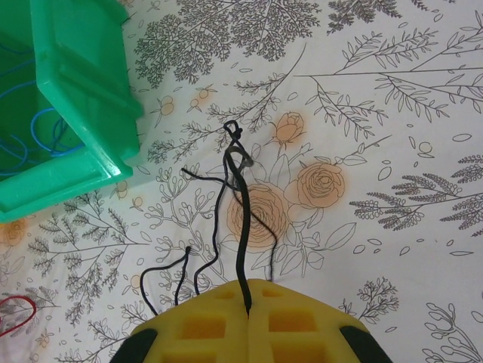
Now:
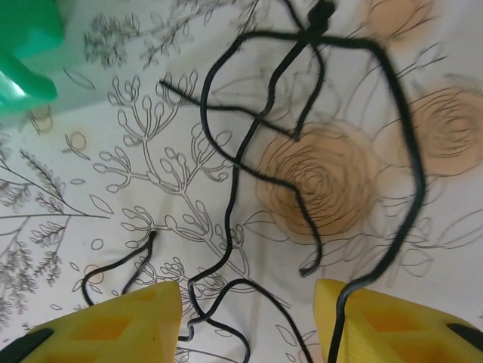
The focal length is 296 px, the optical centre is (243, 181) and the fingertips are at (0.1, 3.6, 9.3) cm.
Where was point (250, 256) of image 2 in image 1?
[224, 262]
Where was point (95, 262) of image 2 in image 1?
[137, 273]
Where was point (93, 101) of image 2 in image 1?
[149, 180]
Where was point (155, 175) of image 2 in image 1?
[176, 217]
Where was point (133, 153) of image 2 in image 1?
[165, 206]
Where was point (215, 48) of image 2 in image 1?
[207, 151]
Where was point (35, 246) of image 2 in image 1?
[106, 265]
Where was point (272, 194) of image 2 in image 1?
[235, 224]
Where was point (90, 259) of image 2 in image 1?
[135, 271]
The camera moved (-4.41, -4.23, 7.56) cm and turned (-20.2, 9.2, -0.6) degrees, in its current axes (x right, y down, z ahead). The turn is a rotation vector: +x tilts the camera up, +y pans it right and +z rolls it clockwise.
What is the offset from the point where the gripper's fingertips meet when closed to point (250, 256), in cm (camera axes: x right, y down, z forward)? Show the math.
In image 1: (224, 262)
Lens distortion: small
Corrected for the turn = (224, 262) rotated by (20.2, -9.2, 0.6) degrees = (176, 156)
Shift in y = 156 − 256 = -100 px
Pixels from centre = 156 − 181 = -25 px
Depth = (focal length × move down − pixels from centre × move ahead) ÷ shift = (296 × (-4.23) − (-25) × 7.56) ÷ (-100) = (-1252.08 − (-189)) ÷ (-100) = -1063.08 ÷ (-100) = 10.6 cm
Right of the camera = (x − centre x) × depth ÷ focal length = (250 − 243) × 10.6 ÷ 296 = 0.3 cm
Down from the camera = (y − centre y) × depth ÷ focal length = (256 − 181) × 10.6 ÷ 296 = 2.7 cm
From the fingertips = (right, down, depth) − fingertips = (0.3, 2.7, 10.6) − (0.1, 3.6, 9.3) = (0.2, -0.9, 1.3) cm
Would the fingertips close on that exact spot? no
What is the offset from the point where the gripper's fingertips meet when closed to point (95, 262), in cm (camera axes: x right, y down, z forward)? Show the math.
In image 1: (137, 273)
Lens distortion: small
Corrected for the turn = (137, 273) rotated by (20.2, -9.2, 0.6) degrees = (85, 167)
Shift in y = 167 − 262 = -95 px
Pixels from centre = 167 − 181 = -14 px
Depth = (focal length × move down − pixels from centre × move ahead) ÷ shift = (296 × (-4.23) − (-14) × 7.56) ÷ (-95) = (-1252.08 − (-105.84)) ÷ (-95) = -1146.24 ÷ (-95) = 12.1 cm
Right of the camera = (x − centre x) × depth ÷ focal length = (95 − 243) × 12.1 ÷ 296 = -6.0 cm
Down from the camera = (y − centre y) × depth ÷ focal length = (262 − 181) × 12.1 ÷ 296 = 3.3 cm
From the fingertips = (right, down, depth) − fingertips = (-6.0, 3.3, 12.1) − (0.1, 3.6, 9.3) = (-6.1, -0.3, 2.8) cm
Would the fingertips close on that exact spot? no
